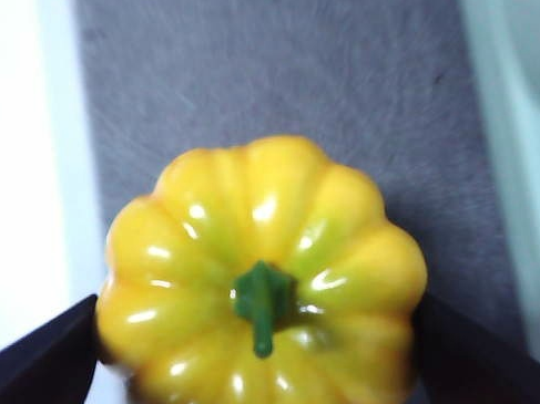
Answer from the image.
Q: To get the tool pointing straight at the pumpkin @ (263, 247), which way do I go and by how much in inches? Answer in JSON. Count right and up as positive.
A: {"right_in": 0.0, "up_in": 0.8}
